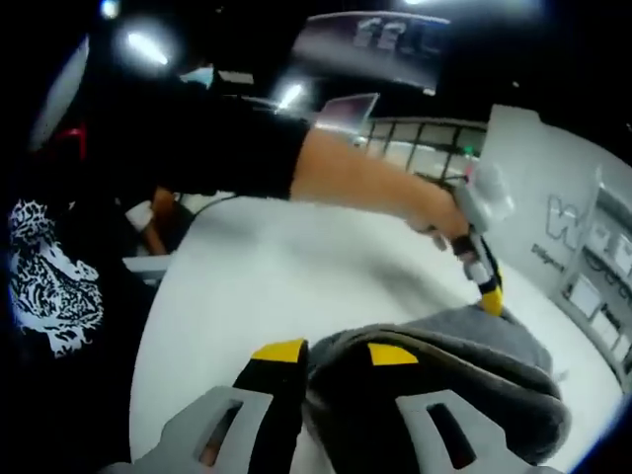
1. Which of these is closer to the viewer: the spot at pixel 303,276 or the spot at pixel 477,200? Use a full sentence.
Of the spot at pixel 477,200 and the spot at pixel 303,276, the one nearer the lens is the spot at pixel 477,200.
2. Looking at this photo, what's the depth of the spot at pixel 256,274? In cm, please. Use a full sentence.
Seen from the camera, the spot at pixel 256,274 lies at a depth of 23.2 cm.
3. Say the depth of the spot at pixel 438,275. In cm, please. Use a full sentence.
In this image, the depth of the spot at pixel 438,275 is roughly 38.7 cm.
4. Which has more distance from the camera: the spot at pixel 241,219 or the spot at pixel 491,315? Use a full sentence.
Given the spot at pixel 491,315 and the spot at pixel 241,219, the farther one from the lens is the spot at pixel 241,219.
